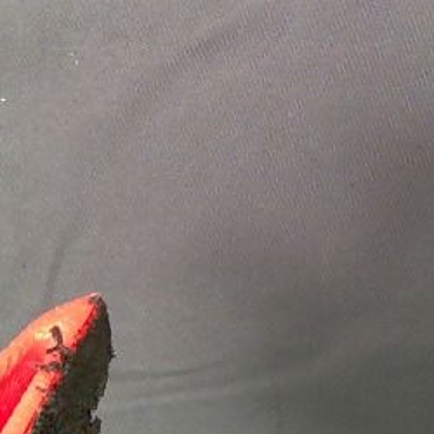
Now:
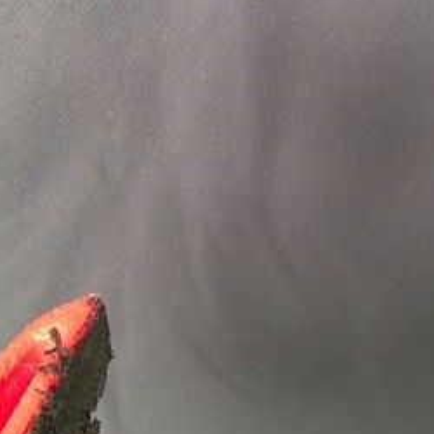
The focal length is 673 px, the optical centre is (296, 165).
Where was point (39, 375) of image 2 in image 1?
on the gripper
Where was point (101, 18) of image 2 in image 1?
out of view
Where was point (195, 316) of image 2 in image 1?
out of view
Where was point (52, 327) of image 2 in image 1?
on the gripper
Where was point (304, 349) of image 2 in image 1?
out of view
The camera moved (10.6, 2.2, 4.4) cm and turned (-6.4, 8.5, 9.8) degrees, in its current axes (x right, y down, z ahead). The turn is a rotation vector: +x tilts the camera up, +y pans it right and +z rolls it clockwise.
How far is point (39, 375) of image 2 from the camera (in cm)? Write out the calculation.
Match in image 1: it moves with the camera, so can't triangulate
Depth: about 7.6 cm
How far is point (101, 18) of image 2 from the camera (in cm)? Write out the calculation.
Match in image 1: out of view, so can't triangulate
Depth: about 15.4 cm
